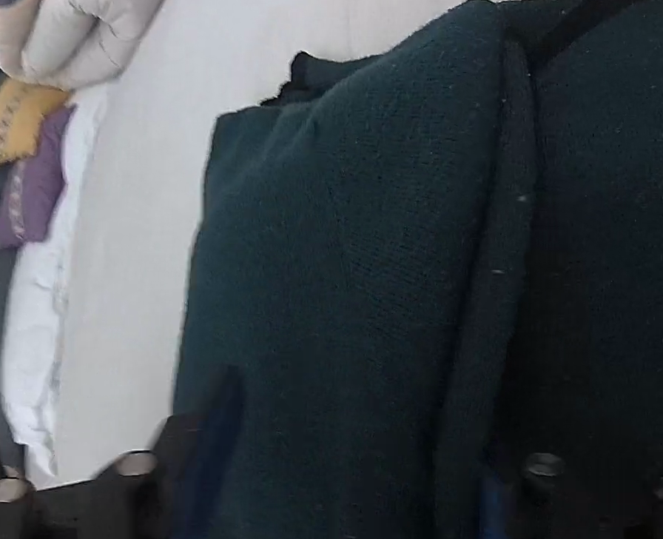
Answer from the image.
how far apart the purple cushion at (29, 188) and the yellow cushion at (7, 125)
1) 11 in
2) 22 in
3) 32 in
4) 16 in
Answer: 1
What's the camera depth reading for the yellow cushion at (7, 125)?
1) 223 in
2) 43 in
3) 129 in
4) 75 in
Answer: 2
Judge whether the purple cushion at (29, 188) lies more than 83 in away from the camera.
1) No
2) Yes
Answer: 1
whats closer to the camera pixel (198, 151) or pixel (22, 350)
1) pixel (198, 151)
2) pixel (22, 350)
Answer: 1
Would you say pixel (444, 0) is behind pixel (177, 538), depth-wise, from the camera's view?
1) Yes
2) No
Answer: 1
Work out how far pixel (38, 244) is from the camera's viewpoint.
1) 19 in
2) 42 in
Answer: 2
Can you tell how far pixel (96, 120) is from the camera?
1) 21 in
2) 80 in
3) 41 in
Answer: 3
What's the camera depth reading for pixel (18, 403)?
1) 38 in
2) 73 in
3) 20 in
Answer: 1
